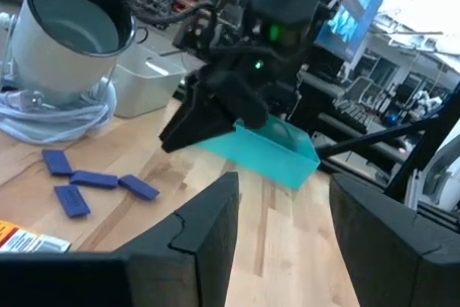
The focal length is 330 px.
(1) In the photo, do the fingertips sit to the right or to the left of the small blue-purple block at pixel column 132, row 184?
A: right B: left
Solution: A
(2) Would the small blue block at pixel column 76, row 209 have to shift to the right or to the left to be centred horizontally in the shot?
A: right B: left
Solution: A
